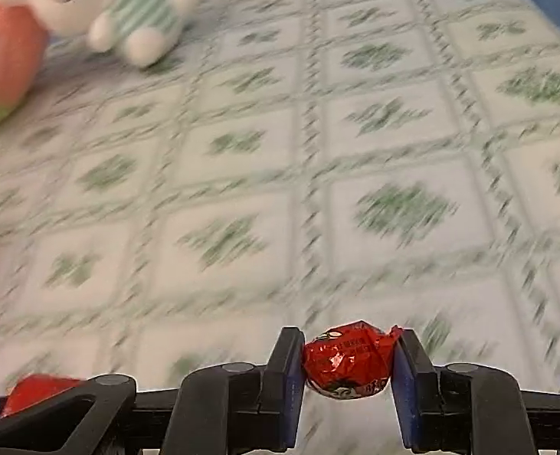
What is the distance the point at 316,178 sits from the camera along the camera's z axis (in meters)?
0.333

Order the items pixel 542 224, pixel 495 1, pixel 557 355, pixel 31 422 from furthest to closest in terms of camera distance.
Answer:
pixel 495 1, pixel 542 224, pixel 557 355, pixel 31 422

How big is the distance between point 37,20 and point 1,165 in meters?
0.153

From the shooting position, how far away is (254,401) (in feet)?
0.312

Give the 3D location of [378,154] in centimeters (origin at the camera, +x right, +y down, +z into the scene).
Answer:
(5.8, -4.3, 33.3)

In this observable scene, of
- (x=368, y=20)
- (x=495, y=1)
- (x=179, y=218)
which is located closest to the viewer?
(x=179, y=218)

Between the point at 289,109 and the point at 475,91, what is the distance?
128mm

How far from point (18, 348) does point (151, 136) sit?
19.0 cm

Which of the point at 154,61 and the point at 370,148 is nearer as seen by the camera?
the point at 370,148

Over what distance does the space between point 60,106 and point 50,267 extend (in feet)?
0.822

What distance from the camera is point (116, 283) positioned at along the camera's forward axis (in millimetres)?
318

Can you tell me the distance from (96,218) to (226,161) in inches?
3.73

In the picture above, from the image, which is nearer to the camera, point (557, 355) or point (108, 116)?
point (557, 355)

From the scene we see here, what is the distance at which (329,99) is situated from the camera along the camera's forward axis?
0.390 meters

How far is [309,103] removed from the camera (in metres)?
0.395

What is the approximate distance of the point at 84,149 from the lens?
44.4 centimetres

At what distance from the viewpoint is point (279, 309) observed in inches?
10.71

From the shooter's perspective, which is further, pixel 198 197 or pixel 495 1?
pixel 495 1

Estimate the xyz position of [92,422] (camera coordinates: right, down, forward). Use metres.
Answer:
(-0.028, 0.029, 0.078)

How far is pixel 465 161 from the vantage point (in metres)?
0.308

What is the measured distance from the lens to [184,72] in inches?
19.73

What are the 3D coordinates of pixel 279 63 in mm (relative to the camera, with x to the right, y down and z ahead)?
(-2, -134, 459)

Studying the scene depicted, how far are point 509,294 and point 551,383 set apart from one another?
0.161 feet
